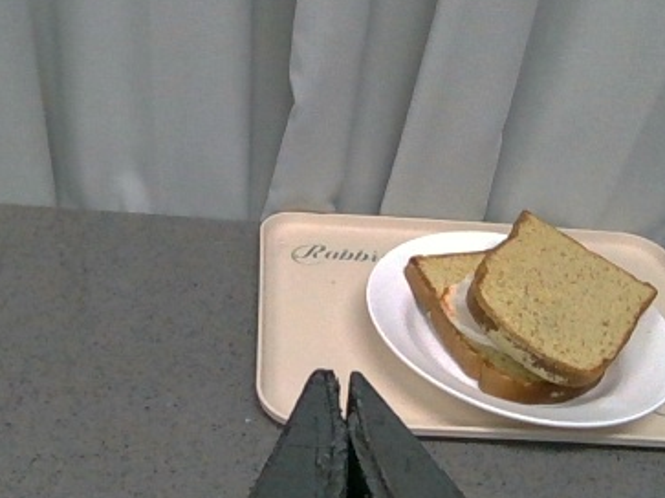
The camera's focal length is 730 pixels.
camera-to-pixel [651, 59] minus camera-to-pixel [15, 465]? -> 21.4 cm
Nearer to camera: pixel [158, 453], or pixel [464, 368]? -> pixel [158, 453]
distance pixel [603, 57] and pixel [464, 368] -> 29.3 cm
what is distance of pixel [444, 361] to the camera -> 53.9 cm
Estimate the distance that separates pixel [651, 59] and pixel [297, 112]. -> 29.4 cm
Checking: how far is pixel [297, 112] from my camera right now? -> 62.5 cm
depth of pixel [603, 57] -> 62.9 cm
